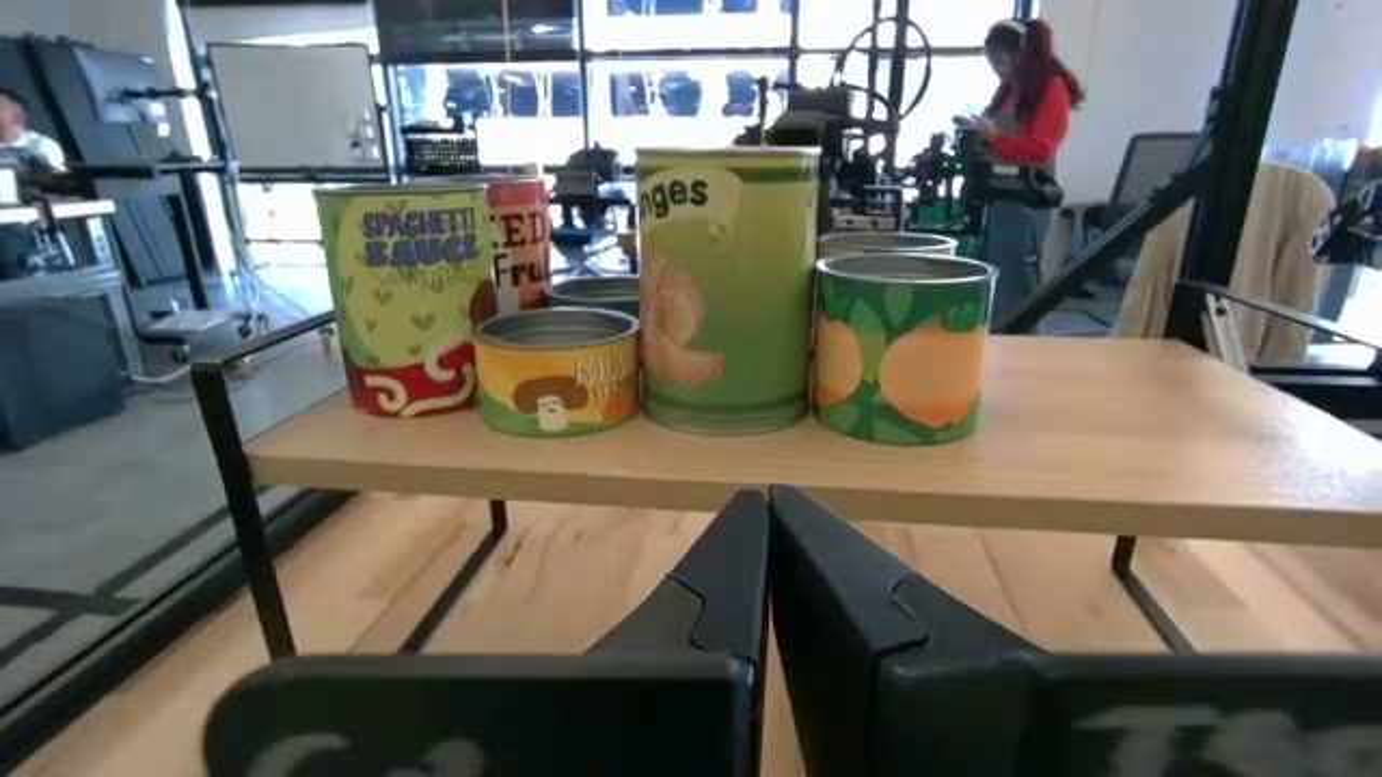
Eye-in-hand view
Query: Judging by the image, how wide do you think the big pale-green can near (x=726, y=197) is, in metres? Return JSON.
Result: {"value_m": 0.062}
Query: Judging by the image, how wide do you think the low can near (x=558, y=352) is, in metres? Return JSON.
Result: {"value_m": 0.057}
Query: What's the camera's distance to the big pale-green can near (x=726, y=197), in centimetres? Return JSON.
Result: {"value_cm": 23.1}
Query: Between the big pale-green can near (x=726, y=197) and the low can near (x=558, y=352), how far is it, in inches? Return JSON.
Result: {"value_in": 3.1}
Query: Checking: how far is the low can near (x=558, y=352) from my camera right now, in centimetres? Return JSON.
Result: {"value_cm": 24.9}
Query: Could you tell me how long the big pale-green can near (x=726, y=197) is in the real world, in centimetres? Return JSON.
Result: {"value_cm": 9.9}
